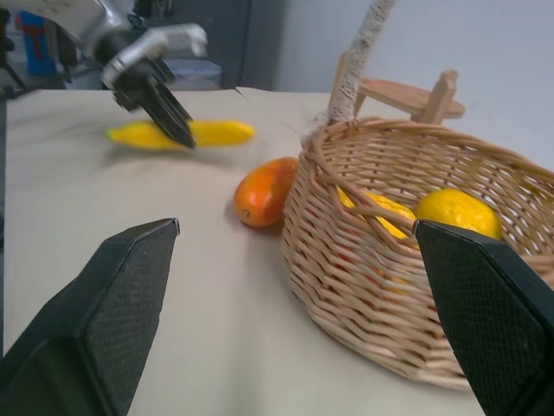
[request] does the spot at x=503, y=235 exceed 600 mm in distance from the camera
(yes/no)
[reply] No
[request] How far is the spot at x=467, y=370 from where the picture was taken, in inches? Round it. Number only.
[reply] 3
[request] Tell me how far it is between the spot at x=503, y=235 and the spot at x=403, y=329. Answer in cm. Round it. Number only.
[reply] 17
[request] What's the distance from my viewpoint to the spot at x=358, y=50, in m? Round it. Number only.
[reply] 0.26
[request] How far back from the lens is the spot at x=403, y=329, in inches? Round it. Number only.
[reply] 8
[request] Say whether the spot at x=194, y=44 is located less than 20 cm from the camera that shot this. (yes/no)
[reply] No
